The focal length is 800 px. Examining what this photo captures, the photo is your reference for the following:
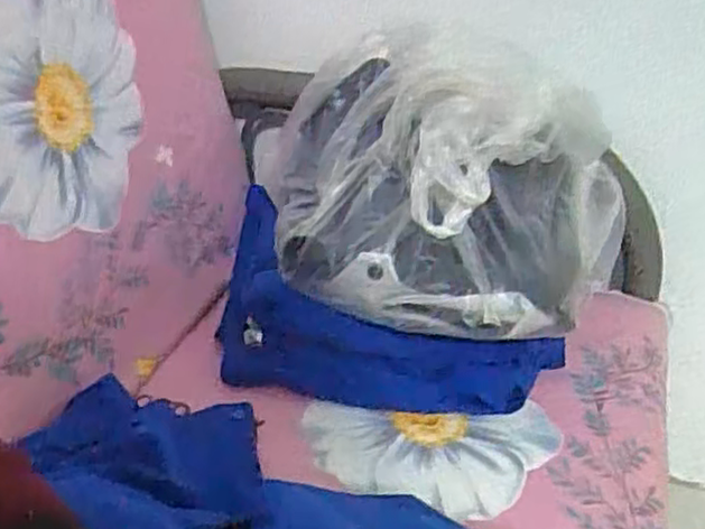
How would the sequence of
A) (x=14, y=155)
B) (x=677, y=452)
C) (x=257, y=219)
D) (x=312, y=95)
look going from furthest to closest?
(x=677, y=452) → (x=257, y=219) → (x=312, y=95) → (x=14, y=155)

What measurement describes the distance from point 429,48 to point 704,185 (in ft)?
1.36

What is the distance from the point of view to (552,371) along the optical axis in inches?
32.64

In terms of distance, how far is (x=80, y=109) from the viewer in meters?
0.73

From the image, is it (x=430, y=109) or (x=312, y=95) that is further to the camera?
(x=312, y=95)

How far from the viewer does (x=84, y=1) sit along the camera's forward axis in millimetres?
718

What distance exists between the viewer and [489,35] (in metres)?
0.72

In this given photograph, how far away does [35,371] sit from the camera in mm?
685

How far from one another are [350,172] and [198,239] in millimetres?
233

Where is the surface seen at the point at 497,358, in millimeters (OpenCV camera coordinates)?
(137, 88, 764)

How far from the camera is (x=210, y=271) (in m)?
0.93

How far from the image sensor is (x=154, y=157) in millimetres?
844

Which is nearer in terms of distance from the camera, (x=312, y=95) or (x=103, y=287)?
(x=103, y=287)

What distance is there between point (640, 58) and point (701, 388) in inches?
20.08

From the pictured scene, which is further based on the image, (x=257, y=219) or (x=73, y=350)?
(x=257, y=219)

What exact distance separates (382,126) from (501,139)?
0.11 m

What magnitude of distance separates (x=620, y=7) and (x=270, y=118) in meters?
0.46

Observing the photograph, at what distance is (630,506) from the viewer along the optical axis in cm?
70.0

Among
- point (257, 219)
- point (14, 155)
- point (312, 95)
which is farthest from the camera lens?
point (257, 219)

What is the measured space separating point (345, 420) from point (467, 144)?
0.29 meters

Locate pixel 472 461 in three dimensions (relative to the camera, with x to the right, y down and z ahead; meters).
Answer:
(0.109, 0.178, 0.734)

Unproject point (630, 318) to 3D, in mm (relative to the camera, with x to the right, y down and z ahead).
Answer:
(306, 60, 894)

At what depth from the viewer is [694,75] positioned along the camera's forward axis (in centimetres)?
83.3
